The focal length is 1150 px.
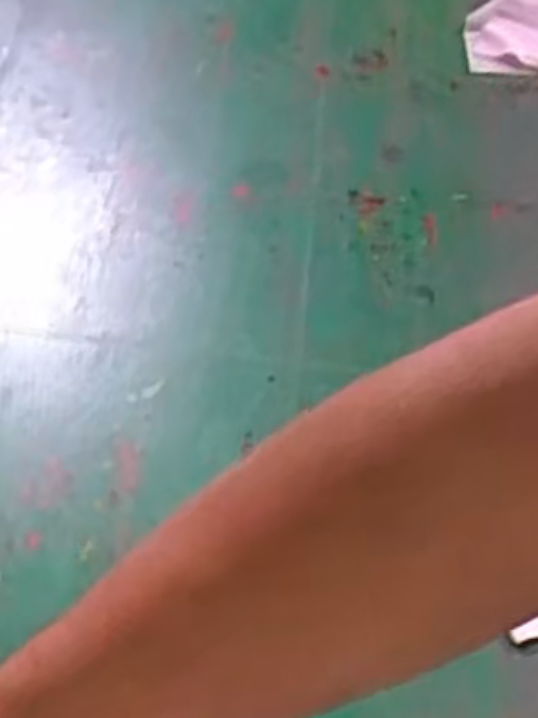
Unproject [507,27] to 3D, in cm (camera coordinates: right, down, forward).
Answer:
(20.9, -29.2, 106.0)

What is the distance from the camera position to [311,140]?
914 millimetres

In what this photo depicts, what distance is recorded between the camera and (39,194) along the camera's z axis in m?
0.842

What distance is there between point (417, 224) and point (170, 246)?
180mm

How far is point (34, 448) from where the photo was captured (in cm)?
67.2

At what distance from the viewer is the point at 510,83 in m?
0.996

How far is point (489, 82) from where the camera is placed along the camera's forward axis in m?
0.992

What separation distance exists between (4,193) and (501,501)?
22.14 inches

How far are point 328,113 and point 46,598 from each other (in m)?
0.512

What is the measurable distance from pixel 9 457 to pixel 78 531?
7.4 centimetres

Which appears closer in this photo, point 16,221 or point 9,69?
point 16,221

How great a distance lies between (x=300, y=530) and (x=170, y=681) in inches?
2.90

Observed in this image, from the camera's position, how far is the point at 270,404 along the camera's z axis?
28.03 inches

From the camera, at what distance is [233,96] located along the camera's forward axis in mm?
961

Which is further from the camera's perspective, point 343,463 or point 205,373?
point 205,373

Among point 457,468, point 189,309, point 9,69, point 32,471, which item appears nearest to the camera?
point 457,468

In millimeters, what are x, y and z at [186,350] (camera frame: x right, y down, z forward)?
(-53, -5, 738)

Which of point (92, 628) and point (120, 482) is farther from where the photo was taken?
point (120, 482)

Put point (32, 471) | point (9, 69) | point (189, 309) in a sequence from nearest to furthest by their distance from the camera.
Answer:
point (32, 471) < point (189, 309) < point (9, 69)

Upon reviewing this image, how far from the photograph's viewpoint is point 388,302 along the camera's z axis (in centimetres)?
78.5

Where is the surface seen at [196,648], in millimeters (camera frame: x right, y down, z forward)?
(-25, 101, 394)

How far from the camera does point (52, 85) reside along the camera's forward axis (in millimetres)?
950

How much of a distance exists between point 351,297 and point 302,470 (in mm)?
409
